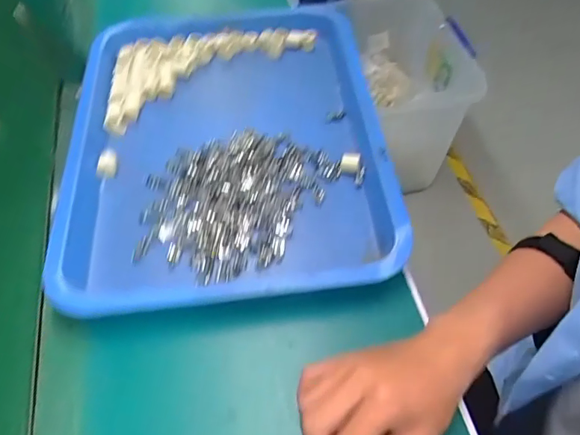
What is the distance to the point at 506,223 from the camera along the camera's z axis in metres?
1.350

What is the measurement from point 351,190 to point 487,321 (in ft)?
0.655

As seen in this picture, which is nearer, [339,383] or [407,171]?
[339,383]

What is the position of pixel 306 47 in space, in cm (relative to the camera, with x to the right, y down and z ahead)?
(2.3, -23.9, 66.9)

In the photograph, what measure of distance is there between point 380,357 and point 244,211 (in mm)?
214

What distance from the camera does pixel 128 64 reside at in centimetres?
63.4

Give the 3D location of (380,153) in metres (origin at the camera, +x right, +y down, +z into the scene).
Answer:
(0.097, -0.069, 0.512)

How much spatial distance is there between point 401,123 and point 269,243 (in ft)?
2.710

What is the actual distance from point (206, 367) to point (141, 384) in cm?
5.8

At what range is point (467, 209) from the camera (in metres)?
1.619

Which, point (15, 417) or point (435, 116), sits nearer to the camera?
point (15, 417)

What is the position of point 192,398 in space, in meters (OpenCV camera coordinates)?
(-0.087, 0.162, 0.427)

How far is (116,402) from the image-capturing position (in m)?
0.416

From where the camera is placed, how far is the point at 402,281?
1.446 feet

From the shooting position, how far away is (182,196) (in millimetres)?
519

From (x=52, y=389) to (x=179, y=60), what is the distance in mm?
442

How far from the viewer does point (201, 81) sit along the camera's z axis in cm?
64.2

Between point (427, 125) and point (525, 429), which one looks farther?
point (427, 125)

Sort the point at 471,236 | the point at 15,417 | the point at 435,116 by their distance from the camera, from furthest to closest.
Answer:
the point at 471,236 → the point at 435,116 → the point at 15,417

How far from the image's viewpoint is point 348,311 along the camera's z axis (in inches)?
17.55

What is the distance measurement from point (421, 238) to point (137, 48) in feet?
4.211

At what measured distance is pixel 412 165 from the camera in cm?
136.6

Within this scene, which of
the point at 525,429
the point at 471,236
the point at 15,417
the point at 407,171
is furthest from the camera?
the point at 471,236
